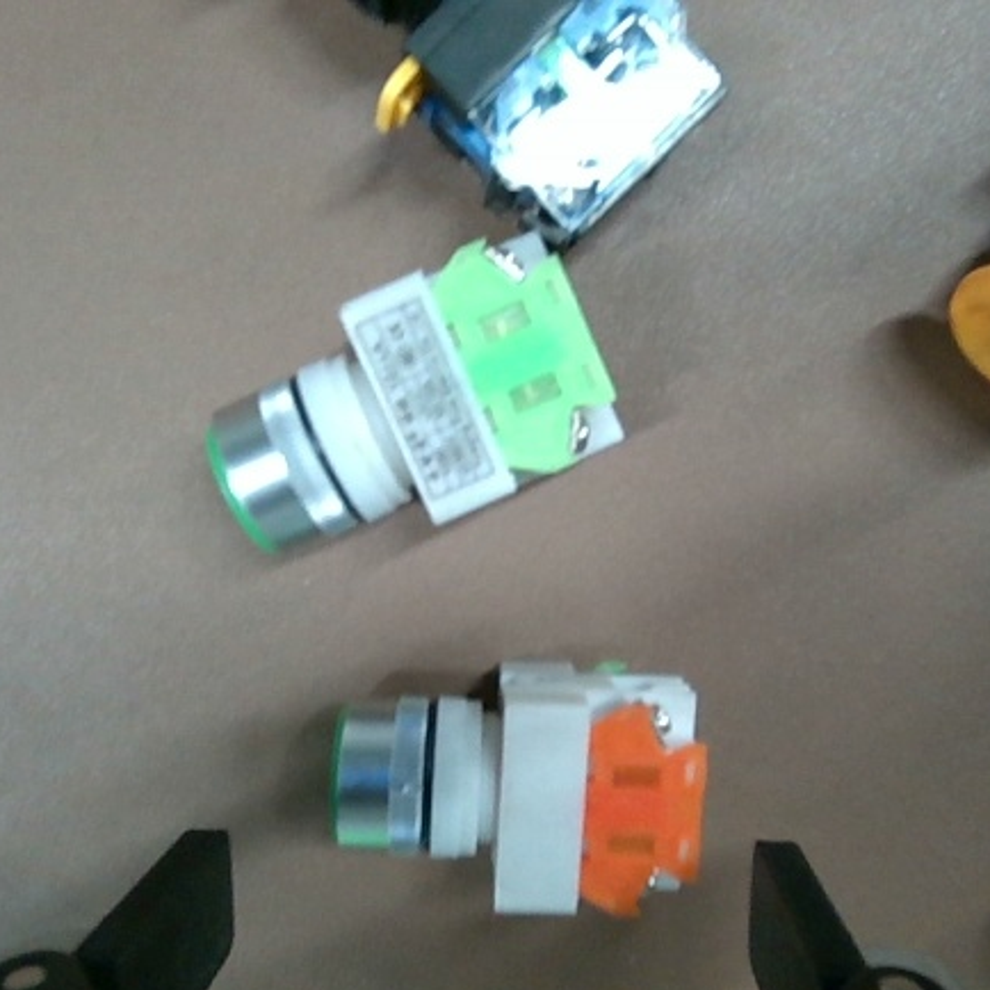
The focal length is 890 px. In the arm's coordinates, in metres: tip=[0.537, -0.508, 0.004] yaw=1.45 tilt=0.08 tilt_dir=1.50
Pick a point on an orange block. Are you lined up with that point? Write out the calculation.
Orange block: at (541, 790)
Where the gripper would land: (491, 868)
Offset right in the image ~ 0.009 m
Offset up in the image ~ 0.026 m
Image right, in the arm's axes = (cos(yaw), sin(yaw)) = (cos(1.45), sin(1.45)) = (0.121, 0.993)
Image up, in the arm's axes = (-sin(yaw), cos(yaw)) = (-0.993, 0.121)
Move = offset right * image right + offset up * image up = 0.009 * (0.121, 0.993) + 0.026 * (-0.993, 0.121) = (-0.025, 0.012) m
Goal = tip + move = (0.537, -0.508) + (-0.025, 0.012) = (0.512, -0.496) m
Distance to move = sqrt((-0.025)**2 + 0.012**2) = 0.028 m
Lined up (within 0.02 m)? 0.028 >= 0.02, so no
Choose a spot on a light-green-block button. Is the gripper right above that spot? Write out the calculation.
Light-green-block button: at (425, 400)
Where the gripper would land: (491, 868)
Offset right in the image ~ -0.008 m
Offset up in the image ~ 0.089 m
Image right, in the arm's axes = (cos(yaw), sin(yaw)) = (cos(1.45), sin(1.45)) = (0.121, 0.993)
Image up, in the arm's axes = (-sin(yaw), cos(yaw)) = (-0.993, 0.121)
Move = offset right * image right + offset up * image up = -0.008 * (0.121, 0.993) + 0.089 * (-0.993, 0.121) = (-0.089, 0.003) m
Goal = tip + move = (0.537, -0.508) + (-0.089, 0.003) = (0.448, -0.505) m
Distance to move = sqrt((-0.089)**2 + 0.003**2) = 0.089 m
Lined up (within 0.02 m)? 0.089 >= 0.02, so no
